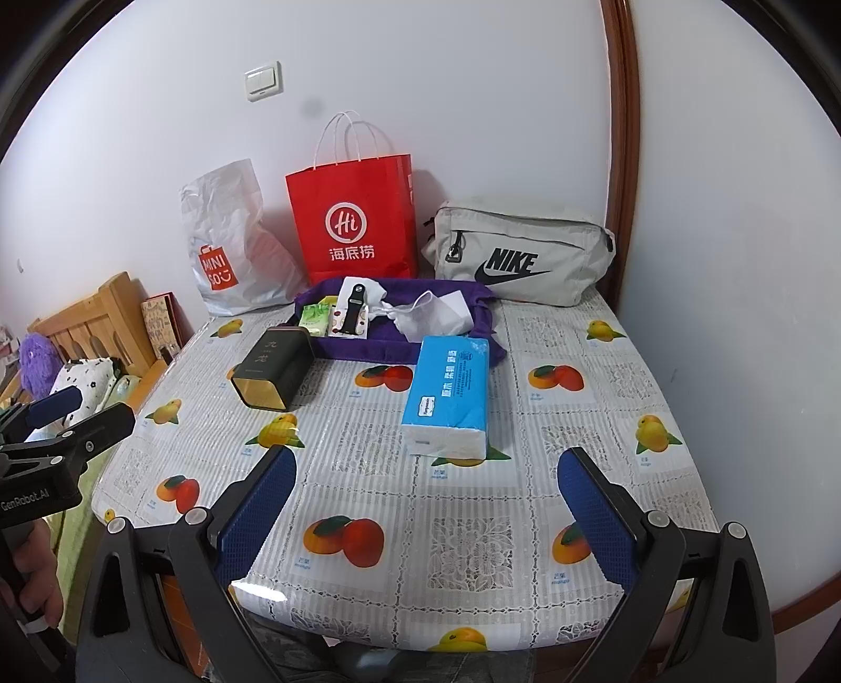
[request] The blue pack is smaller than the grey Nike bag seen at (530, 250) in real life: true or false?
a. false b. true
[reply] b
[request] Held up at the same distance, which would hide a smaller area of the wall behind it, the white plastic bag seen at (243, 271) or the blue pack?
a. the white plastic bag b. the blue pack
[reply] b
